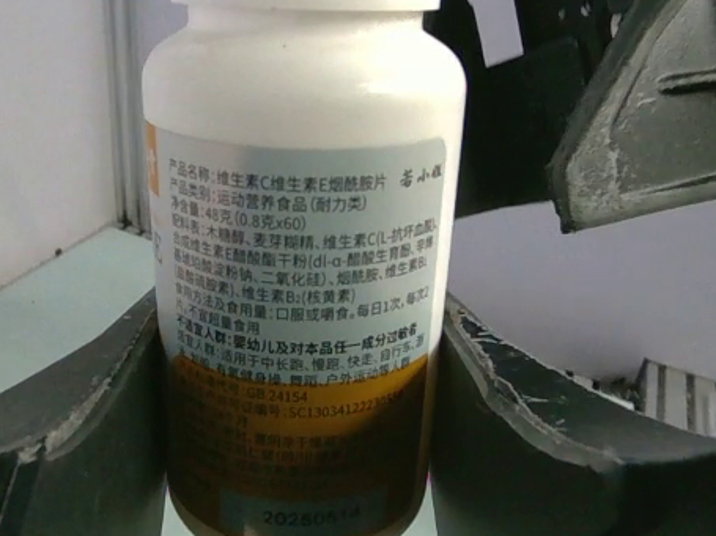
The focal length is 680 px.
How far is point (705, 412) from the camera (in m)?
0.706
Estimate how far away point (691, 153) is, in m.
0.135
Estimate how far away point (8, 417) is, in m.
0.078
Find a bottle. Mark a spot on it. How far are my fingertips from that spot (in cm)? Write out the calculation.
Where the fingertips would meet: at (307, 304), depth: about 14.9 cm
Bottle: at (302, 84), depth: about 8.4 cm
Ahead = object depth - fingertip depth = 8.4 - 14.9 = -6.5 cm
Right of the fingertips: about 0.0 cm
Down from the fingertips: about -3.6 cm
Straight-line distance = sqrt(ahead^2 + right^2 + down^2) = sqrt((-6.5)^2 + 0.0^2 + (-3.6)^2) = 7.4 cm
